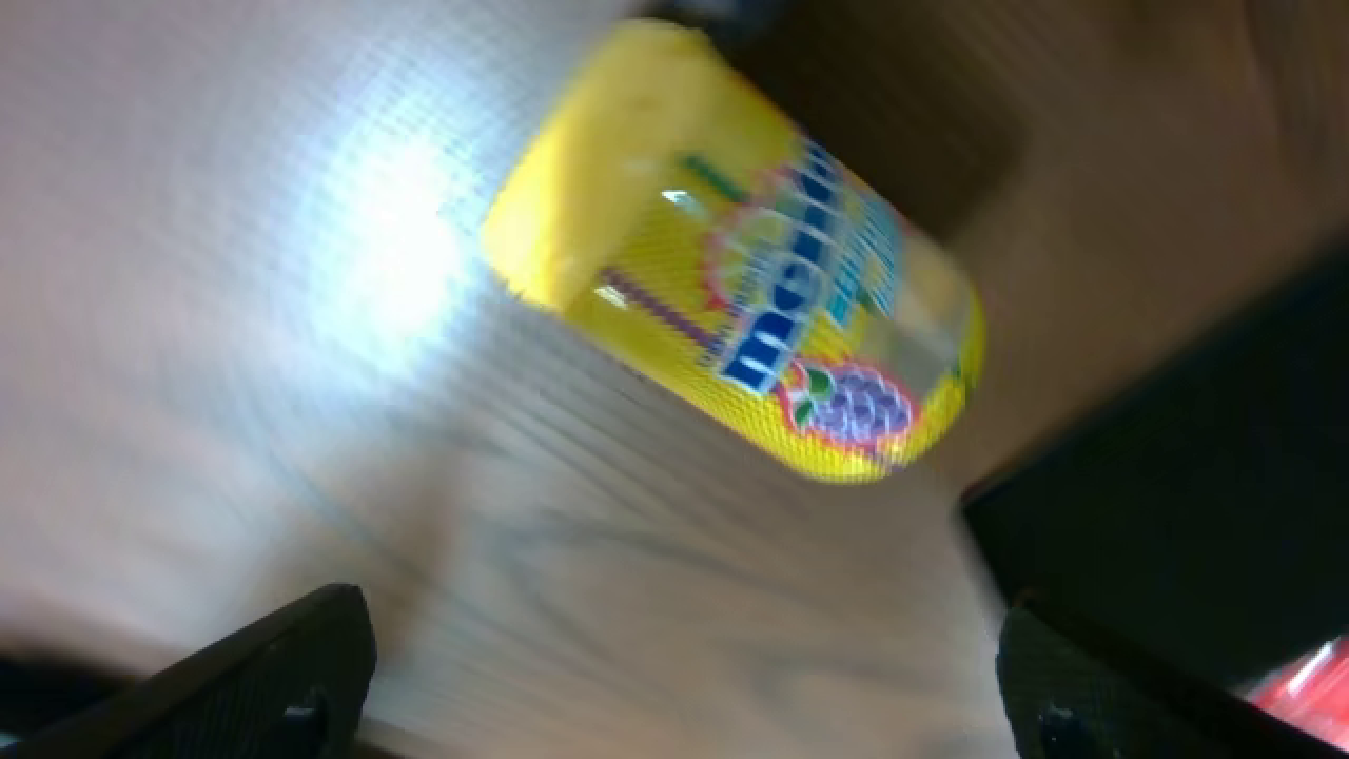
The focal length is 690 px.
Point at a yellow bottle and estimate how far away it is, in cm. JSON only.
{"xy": [686, 230], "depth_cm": 10.9}
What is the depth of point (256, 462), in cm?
21.1
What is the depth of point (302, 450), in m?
0.208
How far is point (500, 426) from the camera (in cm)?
20.1
